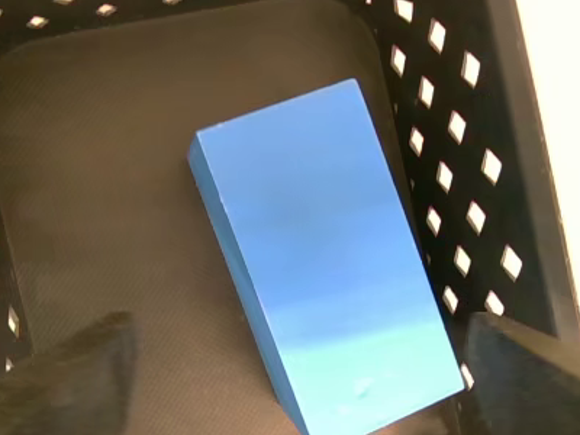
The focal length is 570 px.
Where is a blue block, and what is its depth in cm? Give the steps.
Location: (299, 195)
Endpoints: (268, 107), (383, 425)
Size in the image = √((383 - 268)² + (425 - 107)²) = 338 px
True size ≈ 7.8 cm
Depth = focal length × true size / size in the image = 570 × 7.8 / 338 = 13.2 cm
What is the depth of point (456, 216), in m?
0.155
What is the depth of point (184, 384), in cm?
16.8
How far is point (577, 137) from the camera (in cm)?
19.3
